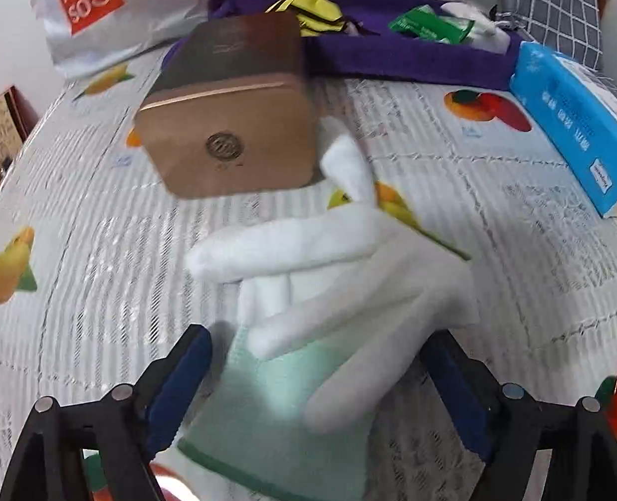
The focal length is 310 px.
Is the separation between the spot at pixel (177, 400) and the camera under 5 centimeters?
No.
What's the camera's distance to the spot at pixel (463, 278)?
10.1 centimeters.
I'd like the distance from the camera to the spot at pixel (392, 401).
10.4 centimeters.
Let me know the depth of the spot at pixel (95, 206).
16.3 centimeters.
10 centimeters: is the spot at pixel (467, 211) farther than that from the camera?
Yes.
